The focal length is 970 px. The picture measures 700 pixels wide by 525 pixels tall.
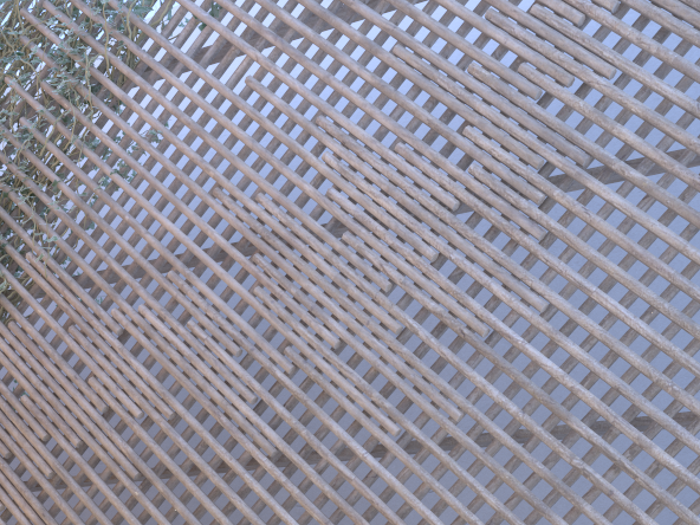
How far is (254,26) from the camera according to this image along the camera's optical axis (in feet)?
12.5

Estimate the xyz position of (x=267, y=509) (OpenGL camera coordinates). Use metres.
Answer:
(-0.38, -1.13, -4.49)

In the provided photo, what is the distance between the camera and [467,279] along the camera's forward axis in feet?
14.7

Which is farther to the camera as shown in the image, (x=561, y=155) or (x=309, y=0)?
(x=309, y=0)

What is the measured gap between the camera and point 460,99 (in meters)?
3.40

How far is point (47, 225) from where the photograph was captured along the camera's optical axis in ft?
12.6

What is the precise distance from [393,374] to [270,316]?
49cm

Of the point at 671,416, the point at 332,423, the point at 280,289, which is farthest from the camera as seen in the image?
the point at 280,289

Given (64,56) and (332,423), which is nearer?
(332,423)

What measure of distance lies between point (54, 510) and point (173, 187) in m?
1.25

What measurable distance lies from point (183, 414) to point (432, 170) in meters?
1.11

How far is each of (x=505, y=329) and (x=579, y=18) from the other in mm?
959

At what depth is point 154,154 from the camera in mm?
3773

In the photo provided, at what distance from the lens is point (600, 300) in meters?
2.96

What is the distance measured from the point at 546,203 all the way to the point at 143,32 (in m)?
1.73

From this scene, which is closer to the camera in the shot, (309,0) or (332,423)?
(332,423)

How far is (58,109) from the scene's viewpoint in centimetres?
414

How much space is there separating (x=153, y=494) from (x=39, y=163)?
5.73 ft

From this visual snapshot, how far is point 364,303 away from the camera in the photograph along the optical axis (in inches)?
127

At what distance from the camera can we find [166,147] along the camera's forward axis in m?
3.86

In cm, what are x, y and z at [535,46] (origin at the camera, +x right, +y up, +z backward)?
(55, 61, -337)

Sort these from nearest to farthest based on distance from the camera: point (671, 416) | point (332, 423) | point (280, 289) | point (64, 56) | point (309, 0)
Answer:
point (671, 416) < point (332, 423) < point (280, 289) < point (309, 0) < point (64, 56)

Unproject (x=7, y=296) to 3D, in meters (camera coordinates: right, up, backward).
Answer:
(-1.34, -0.12, -3.87)
